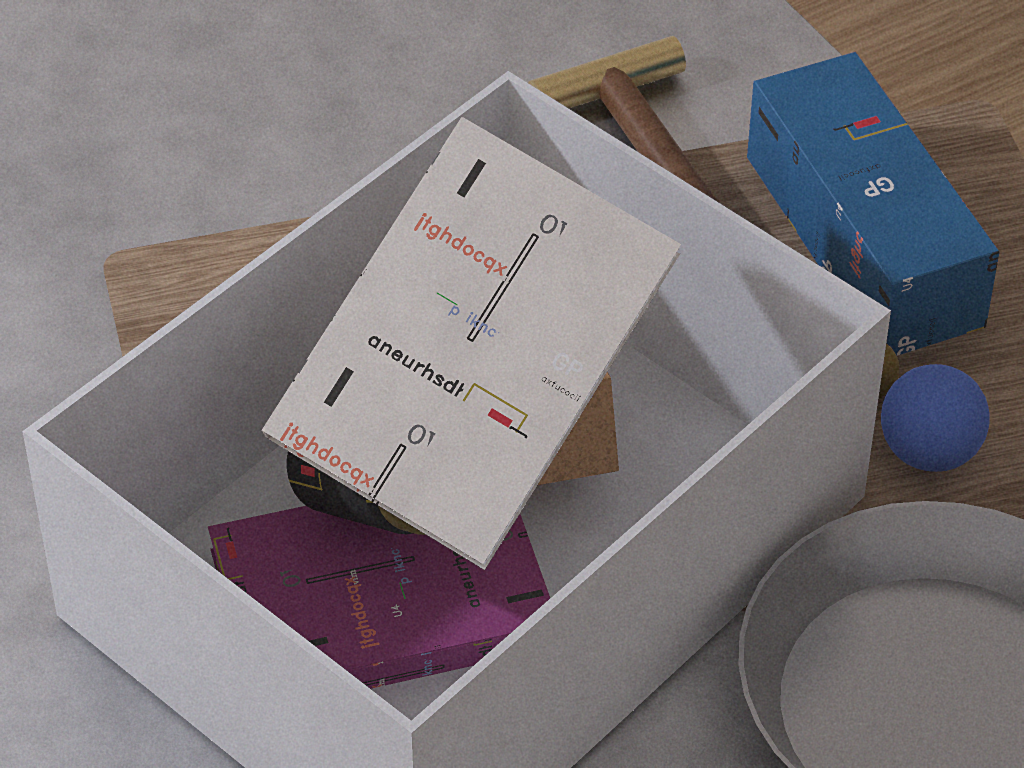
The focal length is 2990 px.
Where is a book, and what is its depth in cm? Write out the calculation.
Position in the image: (472, 342)
Endpoints: (372, 501), (571, 180)
Apparent size = sqrt((571 - 372)**2 + (501 - 180)**2) = 378 px
Physical size ~ 21.7 cm
Distance from the camera = focal length * physical size / apparent size = 2990 * 21.7 / 378 = 171.6 cm
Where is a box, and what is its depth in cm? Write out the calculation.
Position in the image: (871, 200)
Endpoints: (776, 74), (963, 334)
Apparent size = sqrt((963 - 776)**2 + (334 - 74)**2) = 320 px
Physical size ~ 21.8 cm
Distance from the camera = focal length * physical size / apparent size = 2990 * 21.8 / 320 = 203.7 cm
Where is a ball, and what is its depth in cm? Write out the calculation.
Position in the image: (935, 418)
Endpoints: (881, 418), (989, 418)
Apparent size = 989 - 881 = 108 px
Physical size ~ 6.6 cm
Distance from the camera = focal length * physical size / apparent size = 2990 * 6.6 / 108 = 182.7 cm
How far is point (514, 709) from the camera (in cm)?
161.3
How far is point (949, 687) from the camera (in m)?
1.75
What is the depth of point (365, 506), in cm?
172.2
